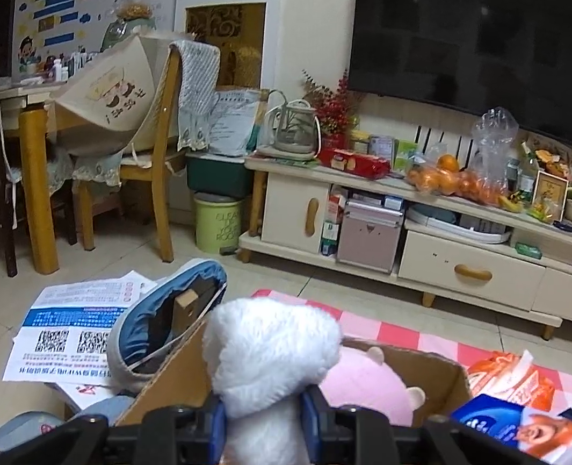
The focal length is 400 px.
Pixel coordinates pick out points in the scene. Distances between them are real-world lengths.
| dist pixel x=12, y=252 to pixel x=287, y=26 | 1.40 metres |
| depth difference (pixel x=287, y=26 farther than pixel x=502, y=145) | 0.34 metres |
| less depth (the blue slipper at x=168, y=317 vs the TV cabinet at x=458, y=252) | the blue slipper |
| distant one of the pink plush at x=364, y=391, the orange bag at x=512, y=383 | the orange bag |
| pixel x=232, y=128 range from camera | 1.60 metres |
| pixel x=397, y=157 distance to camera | 1.40 metres |
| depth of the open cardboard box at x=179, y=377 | 0.26 metres |
